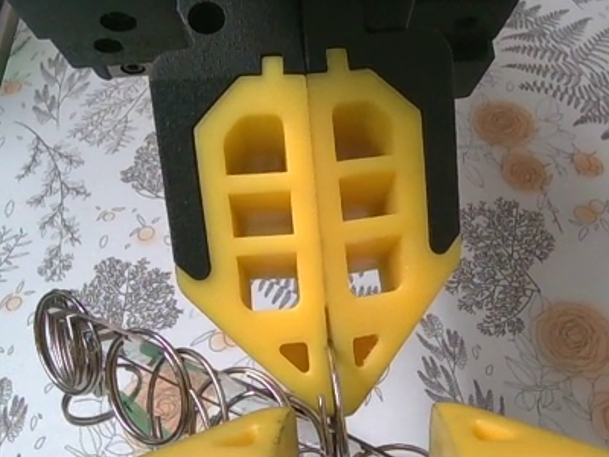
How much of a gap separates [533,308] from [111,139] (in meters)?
0.267

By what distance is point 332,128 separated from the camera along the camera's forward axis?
4.08 inches

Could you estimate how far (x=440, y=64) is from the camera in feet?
0.341

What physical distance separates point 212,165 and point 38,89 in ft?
1.163

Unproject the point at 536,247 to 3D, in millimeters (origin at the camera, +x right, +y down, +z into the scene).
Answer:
(125, 10, 311)

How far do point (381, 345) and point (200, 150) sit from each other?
0.048 meters

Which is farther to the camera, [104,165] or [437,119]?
[104,165]

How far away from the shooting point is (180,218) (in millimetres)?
105

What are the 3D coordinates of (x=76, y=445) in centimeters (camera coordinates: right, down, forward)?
(-9.8, 9.4, 26.9)

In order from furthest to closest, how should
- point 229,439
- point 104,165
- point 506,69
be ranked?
point 506,69 > point 104,165 > point 229,439

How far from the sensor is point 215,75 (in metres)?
0.102

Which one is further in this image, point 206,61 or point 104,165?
point 104,165

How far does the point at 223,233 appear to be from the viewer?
10.5cm

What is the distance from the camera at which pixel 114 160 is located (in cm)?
36.6

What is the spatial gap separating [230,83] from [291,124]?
0.041 feet

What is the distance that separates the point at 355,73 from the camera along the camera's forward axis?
0.340 feet

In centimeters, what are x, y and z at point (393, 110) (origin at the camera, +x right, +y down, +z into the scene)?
(1.6, -2.1, 10.4)

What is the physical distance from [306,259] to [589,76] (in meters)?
0.358

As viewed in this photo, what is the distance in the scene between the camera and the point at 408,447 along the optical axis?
0.256m

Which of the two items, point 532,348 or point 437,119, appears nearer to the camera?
point 437,119

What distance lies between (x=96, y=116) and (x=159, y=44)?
285mm

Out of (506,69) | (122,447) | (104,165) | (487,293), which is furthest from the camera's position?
(506,69)

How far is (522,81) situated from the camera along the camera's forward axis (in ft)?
1.269
